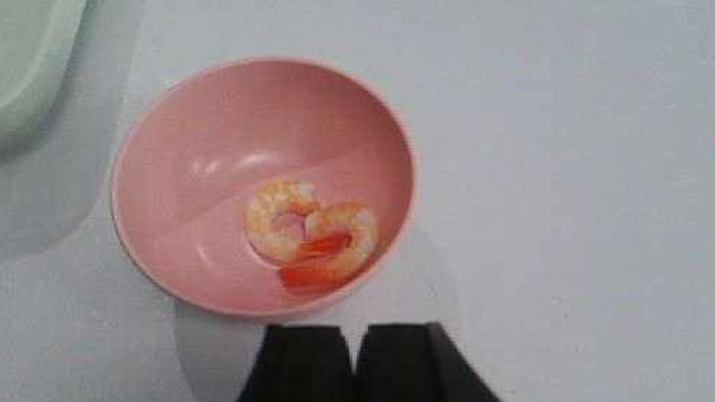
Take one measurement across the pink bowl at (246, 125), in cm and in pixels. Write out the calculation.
Physical span ≈ 13.3 cm
Edge pixels: (113, 189), (414, 189)
Span in pixels = 414 − 113 = 301 px
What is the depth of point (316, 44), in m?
0.427
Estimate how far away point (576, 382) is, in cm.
32.4
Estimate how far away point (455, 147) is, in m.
0.389
